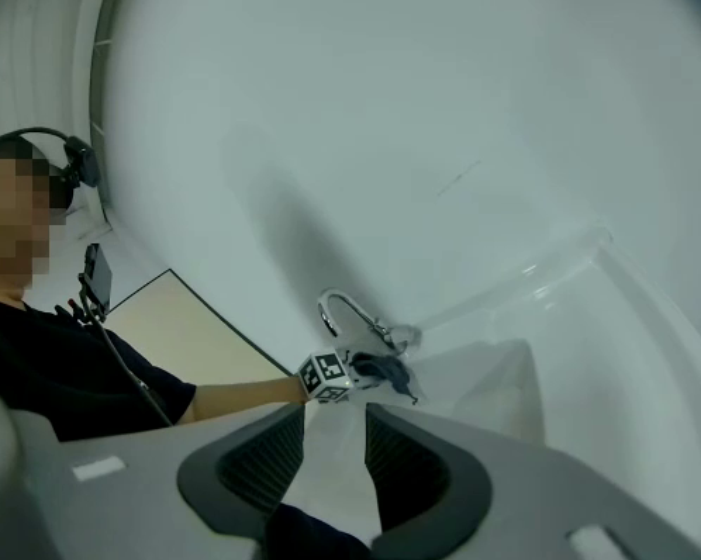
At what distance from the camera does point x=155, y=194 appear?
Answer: 0.755 m.
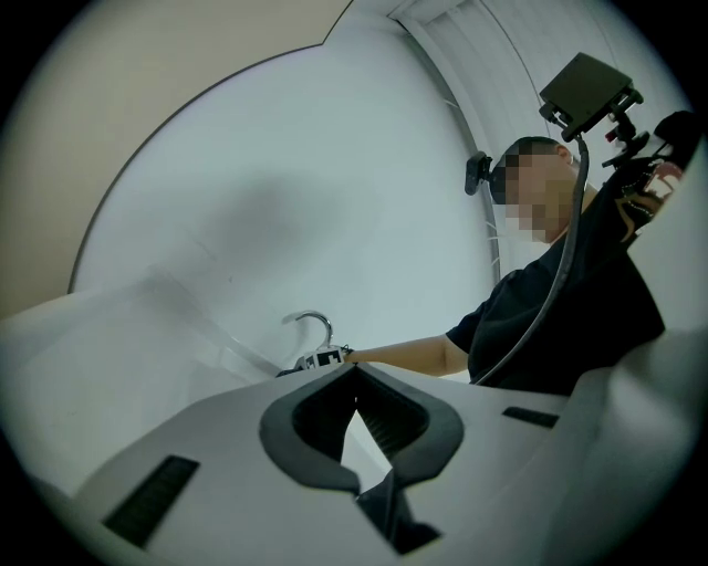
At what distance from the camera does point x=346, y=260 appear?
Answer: 0.580 m.
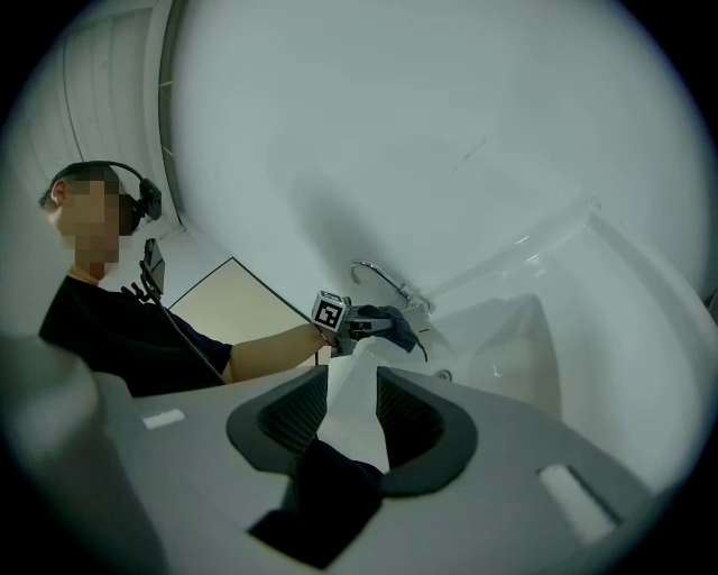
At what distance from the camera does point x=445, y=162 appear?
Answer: 0.284 m.
